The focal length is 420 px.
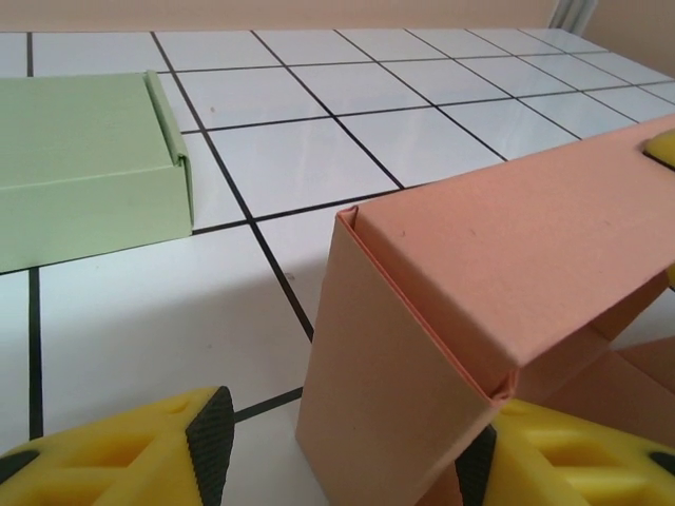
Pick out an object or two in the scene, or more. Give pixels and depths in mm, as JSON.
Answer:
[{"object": "folded green box", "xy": [84, 179], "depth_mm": 168}]

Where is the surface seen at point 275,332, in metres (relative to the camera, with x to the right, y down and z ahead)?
(-0.025, 0.032, 0.174)

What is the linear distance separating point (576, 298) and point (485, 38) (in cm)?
58.5

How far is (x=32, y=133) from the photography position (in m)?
0.184

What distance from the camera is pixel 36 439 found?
133 millimetres

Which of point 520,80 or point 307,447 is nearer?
point 307,447

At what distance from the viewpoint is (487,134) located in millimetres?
337

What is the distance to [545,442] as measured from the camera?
6.9 cm

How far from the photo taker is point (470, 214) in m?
0.072

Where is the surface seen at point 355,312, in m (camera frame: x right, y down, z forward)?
(0.004, 0.011, 0.079)

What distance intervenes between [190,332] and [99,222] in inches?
2.56

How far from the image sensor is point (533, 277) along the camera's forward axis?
0.202 feet

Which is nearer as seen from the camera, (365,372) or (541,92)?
(365,372)

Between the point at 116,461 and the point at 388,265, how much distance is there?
5.8cm

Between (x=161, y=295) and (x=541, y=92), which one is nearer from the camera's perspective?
(x=161, y=295)

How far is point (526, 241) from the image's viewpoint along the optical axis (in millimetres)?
68

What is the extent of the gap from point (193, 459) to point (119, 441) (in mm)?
13

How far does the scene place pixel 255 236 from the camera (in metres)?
0.215
